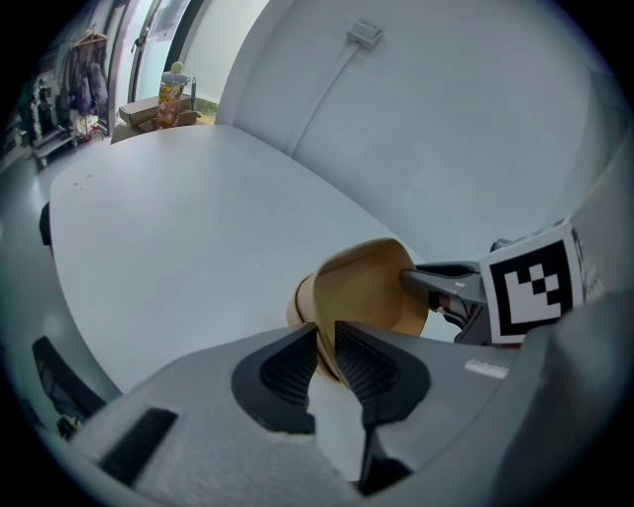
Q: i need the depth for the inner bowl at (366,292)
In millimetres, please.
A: 166 mm
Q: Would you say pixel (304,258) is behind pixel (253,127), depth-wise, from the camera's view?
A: no
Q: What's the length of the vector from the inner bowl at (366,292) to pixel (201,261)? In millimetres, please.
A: 202 mm
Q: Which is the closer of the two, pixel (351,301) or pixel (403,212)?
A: pixel (351,301)
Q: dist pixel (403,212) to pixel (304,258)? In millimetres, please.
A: 490 mm
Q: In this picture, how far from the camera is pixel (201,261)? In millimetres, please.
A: 156 mm
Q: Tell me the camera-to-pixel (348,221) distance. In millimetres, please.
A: 390 mm
